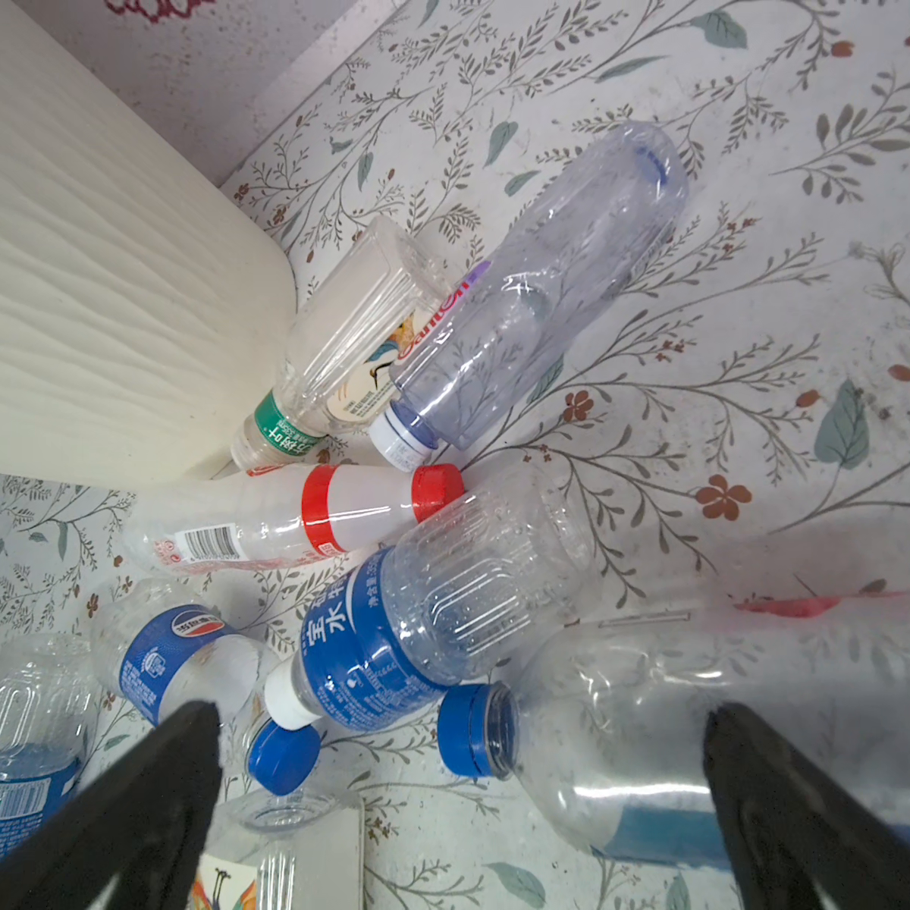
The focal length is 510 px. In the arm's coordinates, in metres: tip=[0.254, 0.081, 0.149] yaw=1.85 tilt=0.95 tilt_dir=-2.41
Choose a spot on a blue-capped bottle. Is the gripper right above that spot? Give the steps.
Blue-capped bottle: at (590, 232)
Where the gripper would land: (590, 698)
Offset right in the picture: about 0.011 m
Offset up in the picture: about 0.169 m
Picture right, in the arm's axes = (cos(yaw), sin(yaw)) = (cos(1.85), sin(1.85)) = (-0.276, 0.961)
Picture up, in the arm's axes = (-sin(yaw), cos(yaw)) = (-0.961, -0.276)
Move = offset right * picture right + offset up * picture up = 0.011 * (-0.276, 0.961) + 0.169 * (-0.961, -0.276) = (-0.165, -0.036) m
Goal = tip + move = (0.254, 0.081) + (-0.165, -0.036) = (0.089, 0.045) m
Distance to move = sqrt((-0.165)^2 + (-0.036)^2) = 0.169 m
Lined up (within 0.02 m)? 0.169 >= 0.02, so no
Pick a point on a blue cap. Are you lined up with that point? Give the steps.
Blue cap: at (287, 750)
Where the gripper would land: (590, 698)
Offset right in the picture: about -0.157 m
Offset up in the picture: about -0.029 m
Picture right, in the arm's axes = (cos(yaw), sin(yaw)) = (cos(1.85), sin(1.85)) = (-0.276, 0.961)
Picture up, in the arm's axes = (-sin(yaw), cos(yaw)) = (-0.961, -0.276)
Move = offset right * picture right + offset up * picture up = -0.157 * (-0.276, 0.961) + (-0.029) * (-0.961, -0.276) = (0.071, -0.143) m
Goal = tip + move = (0.254, 0.081) + (0.071, -0.143) = (0.325, -0.062) m
Distance to move = sqrt(0.071^2 + (-0.143)^2) = 0.160 m
Lined up (within 0.02 m)? 0.160 >= 0.02, so no
